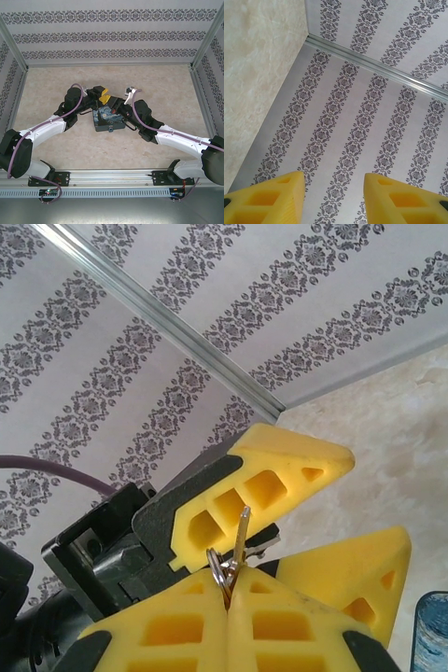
Find the depth of the spot at pixel (219,258). Roughly is fine.
615 millimeters
Out of the spot at pixel (289,550) and the spot at pixel (265,504), which is closer in?
the spot at pixel (265,504)
So how much further back is the spot at pixel (199,377) than the spot at pixel (409,362), then? Roughly is fine.
264 millimeters
depth from camera for the spot at pixel (69,393)
Roughly is fine.
676 millimeters
